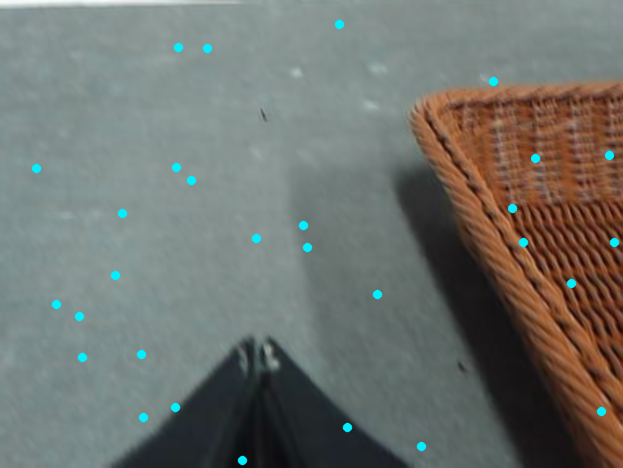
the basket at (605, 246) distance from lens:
0.365 m
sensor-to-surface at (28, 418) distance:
0.275 m
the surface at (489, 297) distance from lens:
0.347 m
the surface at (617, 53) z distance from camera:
0.615 m
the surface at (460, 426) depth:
0.282 m
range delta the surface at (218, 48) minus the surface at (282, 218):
0.224 m
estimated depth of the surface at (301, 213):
0.404 m
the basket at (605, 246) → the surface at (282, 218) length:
0.159 m
